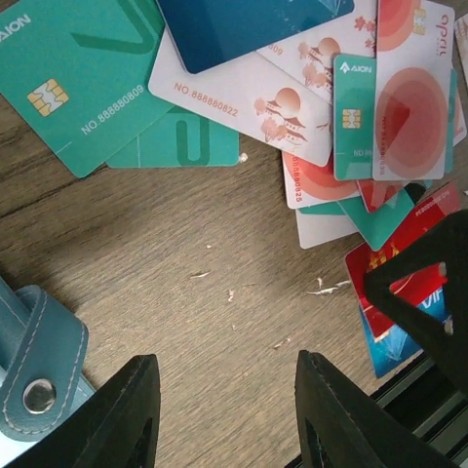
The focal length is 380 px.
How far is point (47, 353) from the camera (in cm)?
11.8
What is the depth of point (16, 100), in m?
0.125
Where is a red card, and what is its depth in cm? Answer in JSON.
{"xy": [413, 288], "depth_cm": 21.7}
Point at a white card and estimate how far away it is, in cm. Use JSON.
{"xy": [245, 95], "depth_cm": 15.4}
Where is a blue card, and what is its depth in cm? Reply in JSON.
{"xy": [213, 31], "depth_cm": 14.2}
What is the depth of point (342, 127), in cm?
17.1
